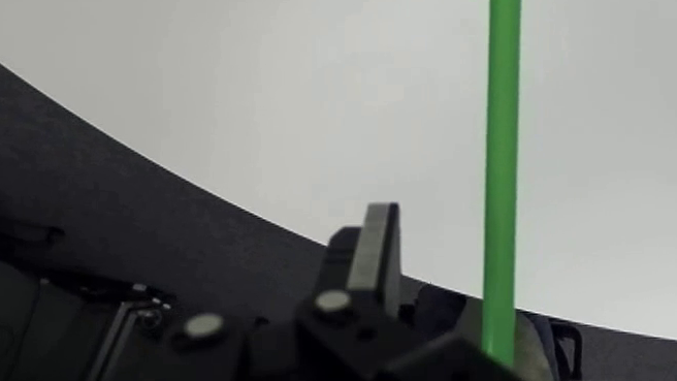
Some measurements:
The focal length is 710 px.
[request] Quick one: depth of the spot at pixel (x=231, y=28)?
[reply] Approximately 0.45 m.
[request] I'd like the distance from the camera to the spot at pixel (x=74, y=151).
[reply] Approximately 2.67 m.
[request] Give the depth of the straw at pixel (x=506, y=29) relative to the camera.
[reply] Approximately 0.15 m.
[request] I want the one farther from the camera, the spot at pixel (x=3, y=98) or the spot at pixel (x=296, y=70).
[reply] The spot at pixel (x=3, y=98).
